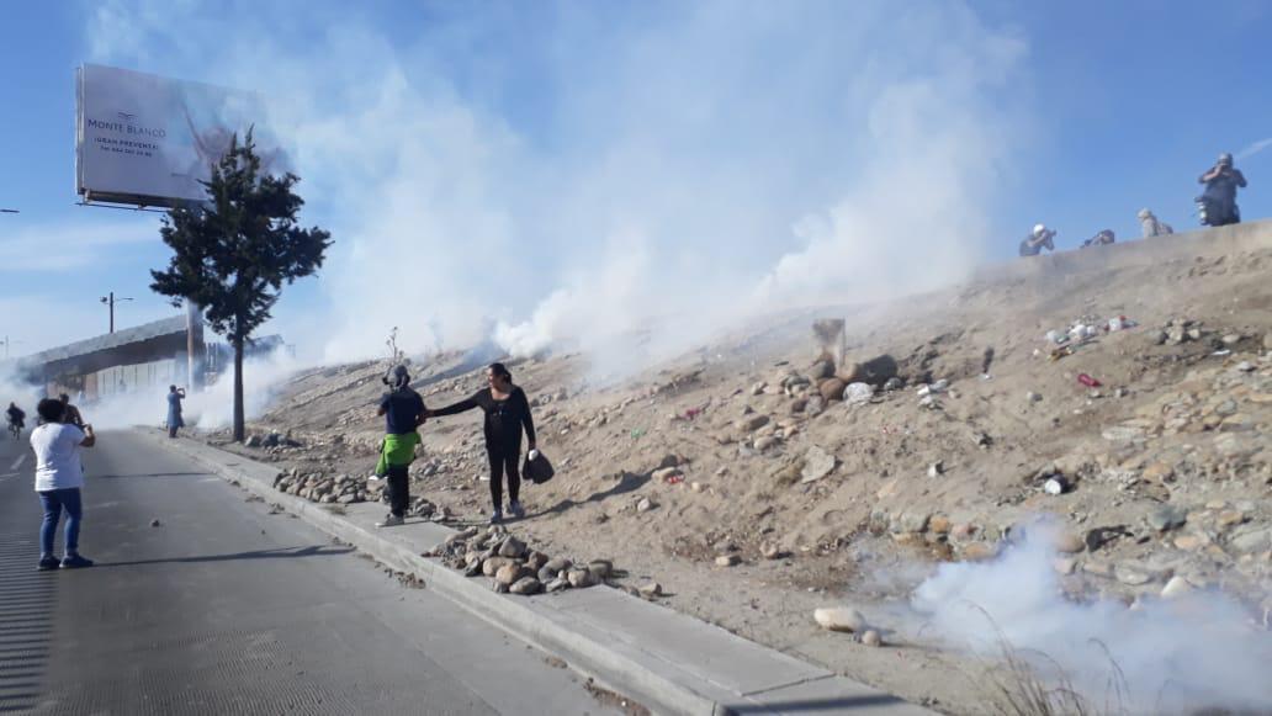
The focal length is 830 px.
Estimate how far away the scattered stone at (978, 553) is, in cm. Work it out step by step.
Opposite edges: (960, 552), (996, 552)
True size ≈ 23.1 cm
Size in the image = 996 - 960 = 36 px
Distance from the camera = focal length × true size / size in the image = 830 × 23.1 / 36 = 532.6 cm
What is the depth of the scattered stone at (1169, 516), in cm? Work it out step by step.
Opposite edges: (1148, 518), (1186, 518)
True size ≈ 22.7 cm
Size in the image = 1186 - 1148 = 38 px
Distance from the camera = focal length × true size / size in the image = 830 × 22.7 / 38 = 495.8 cm
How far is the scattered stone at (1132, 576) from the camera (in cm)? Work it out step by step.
Opposite edges: (1113, 573), (1157, 576)
True size ≈ 24.2 cm
Size in the image = √((1157 - 1113)² + (576 - 573)²) = 44 px
Distance from the camera = focal length × true size / size in the image = 830 × 24.2 / 44 = 456.5 cm
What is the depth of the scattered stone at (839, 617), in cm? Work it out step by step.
Opposite edges: (812, 616), (865, 621)
True size ≈ 29.1 cm
Size in the image = √((865 - 812)² + (621 - 616)²) = 53 px
Distance from the camera = focal length × true size / size in the image = 830 × 29.1 / 53 = 455.7 cm
